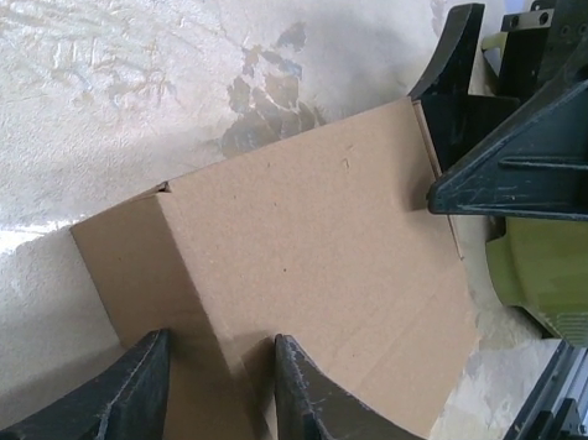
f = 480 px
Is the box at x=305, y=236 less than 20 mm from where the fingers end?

No

